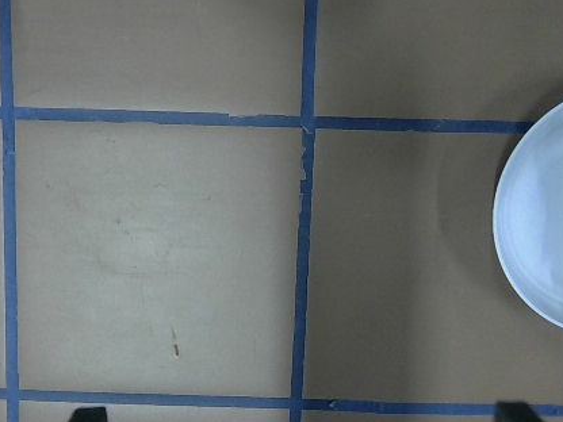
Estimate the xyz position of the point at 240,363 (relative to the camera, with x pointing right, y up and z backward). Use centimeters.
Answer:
(-3.5, -12.8, -53.2)

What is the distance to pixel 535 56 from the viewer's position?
1.643ft

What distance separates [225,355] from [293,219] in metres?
0.129

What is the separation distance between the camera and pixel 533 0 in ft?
1.618

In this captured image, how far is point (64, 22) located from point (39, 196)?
0.141 m

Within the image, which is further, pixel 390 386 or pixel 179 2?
pixel 390 386

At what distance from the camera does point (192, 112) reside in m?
0.495

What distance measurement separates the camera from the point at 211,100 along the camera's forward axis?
494 millimetres

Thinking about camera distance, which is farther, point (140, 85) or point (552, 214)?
point (552, 214)

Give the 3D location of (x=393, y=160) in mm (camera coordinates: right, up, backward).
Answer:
(90, 41, -509)

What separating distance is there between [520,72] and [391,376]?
0.885 feet

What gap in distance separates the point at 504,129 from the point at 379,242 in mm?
134

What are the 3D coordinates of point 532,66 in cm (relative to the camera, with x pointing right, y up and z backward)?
(19.7, 11.4, -50.2)

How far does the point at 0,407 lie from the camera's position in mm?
530

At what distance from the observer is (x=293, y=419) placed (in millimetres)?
543

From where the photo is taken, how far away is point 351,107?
50.0 centimetres

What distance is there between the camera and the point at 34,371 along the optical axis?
1.723 ft

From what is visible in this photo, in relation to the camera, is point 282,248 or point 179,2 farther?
point 282,248

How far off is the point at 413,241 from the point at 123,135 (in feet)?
0.821

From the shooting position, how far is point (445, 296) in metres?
0.531

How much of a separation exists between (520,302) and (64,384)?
38.9 centimetres
